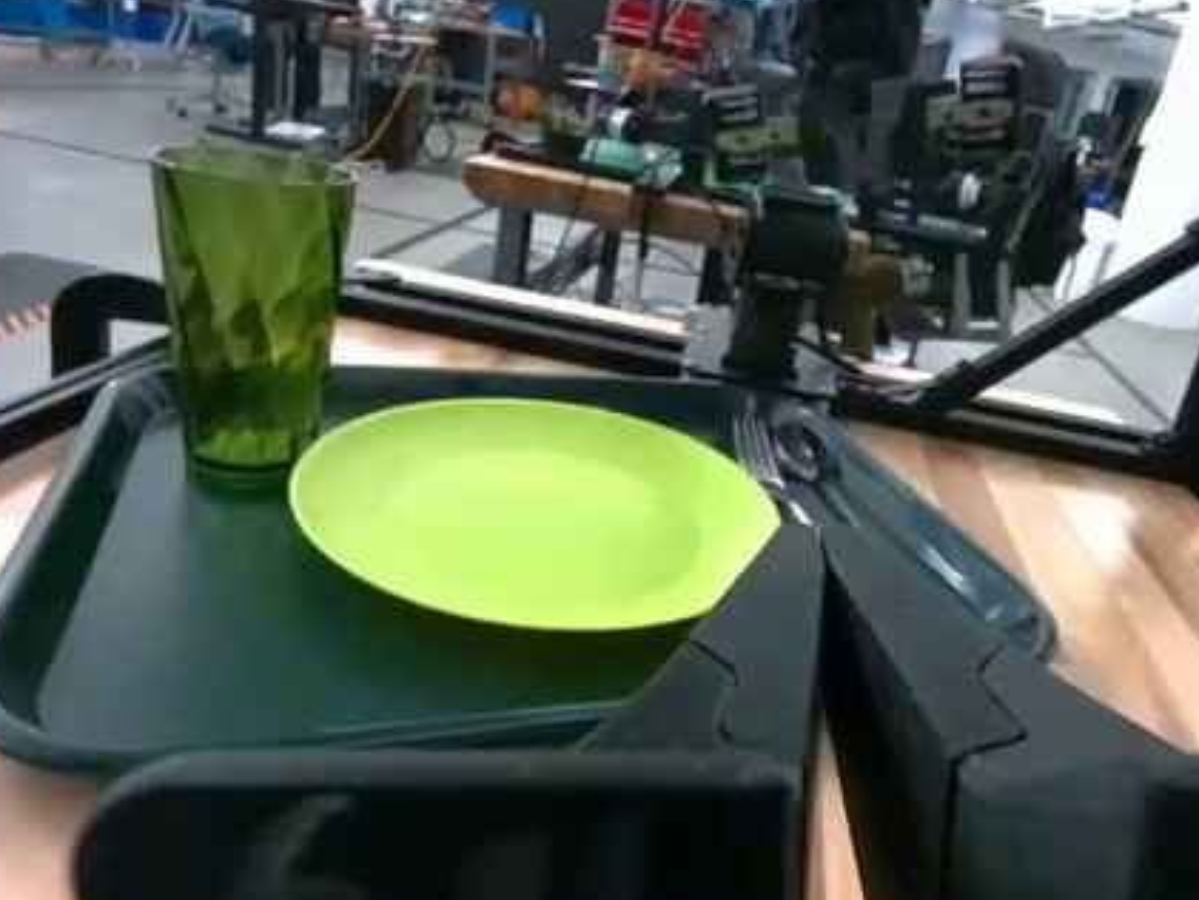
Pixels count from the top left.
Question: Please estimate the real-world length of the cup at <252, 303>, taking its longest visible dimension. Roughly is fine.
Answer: 18 centimetres

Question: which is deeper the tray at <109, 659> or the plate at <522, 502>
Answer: The plate

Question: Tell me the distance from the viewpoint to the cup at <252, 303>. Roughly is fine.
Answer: 44 centimetres

